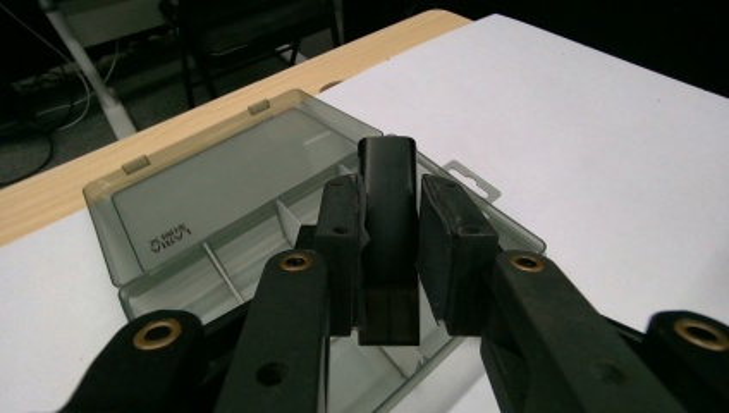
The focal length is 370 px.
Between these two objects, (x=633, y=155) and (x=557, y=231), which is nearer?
(x=557, y=231)

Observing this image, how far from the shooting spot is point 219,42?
2.990ft

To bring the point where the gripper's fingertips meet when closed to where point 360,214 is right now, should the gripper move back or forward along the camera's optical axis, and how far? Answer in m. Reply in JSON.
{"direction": "back", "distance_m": 0.022}

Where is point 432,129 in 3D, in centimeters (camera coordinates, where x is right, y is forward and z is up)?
(6.2, 33.3, 6.8)

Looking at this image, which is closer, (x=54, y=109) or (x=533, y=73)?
(x=533, y=73)

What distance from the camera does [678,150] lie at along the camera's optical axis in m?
0.311

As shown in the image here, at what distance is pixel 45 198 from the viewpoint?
315 millimetres

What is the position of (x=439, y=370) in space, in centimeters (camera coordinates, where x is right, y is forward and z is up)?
(4.2, 20.2, -9.0)

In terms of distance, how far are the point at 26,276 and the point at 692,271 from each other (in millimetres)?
435

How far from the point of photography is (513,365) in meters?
0.068

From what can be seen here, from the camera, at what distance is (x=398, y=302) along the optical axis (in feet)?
0.283

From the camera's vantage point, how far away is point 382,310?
0.086 meters

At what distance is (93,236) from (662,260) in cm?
39.2

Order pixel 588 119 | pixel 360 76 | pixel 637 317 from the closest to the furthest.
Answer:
pixel 637 317 < pixel 588 119 < pixel 360 76

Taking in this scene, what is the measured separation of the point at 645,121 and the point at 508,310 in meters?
0.368

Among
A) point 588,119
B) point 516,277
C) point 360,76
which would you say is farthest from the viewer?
point 360,76

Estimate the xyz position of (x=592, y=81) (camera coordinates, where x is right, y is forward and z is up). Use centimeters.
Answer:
(23.5, 37.8, 12.7)

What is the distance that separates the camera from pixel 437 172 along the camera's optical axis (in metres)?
0.249

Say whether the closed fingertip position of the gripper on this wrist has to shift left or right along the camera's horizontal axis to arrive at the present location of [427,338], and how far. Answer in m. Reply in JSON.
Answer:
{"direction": "right", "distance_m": 0.025}

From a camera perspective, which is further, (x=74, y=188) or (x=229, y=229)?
(x=74, y=188)

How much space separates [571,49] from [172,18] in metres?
0.958

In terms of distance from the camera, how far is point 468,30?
452 millimetres

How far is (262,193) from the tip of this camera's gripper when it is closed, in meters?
0.188

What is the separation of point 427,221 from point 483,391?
0.148 meters

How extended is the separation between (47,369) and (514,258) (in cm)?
25.8

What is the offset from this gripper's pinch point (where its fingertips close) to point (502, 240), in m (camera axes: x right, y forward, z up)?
(0.071, 0.105, -0.013)

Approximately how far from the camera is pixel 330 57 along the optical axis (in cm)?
45.6
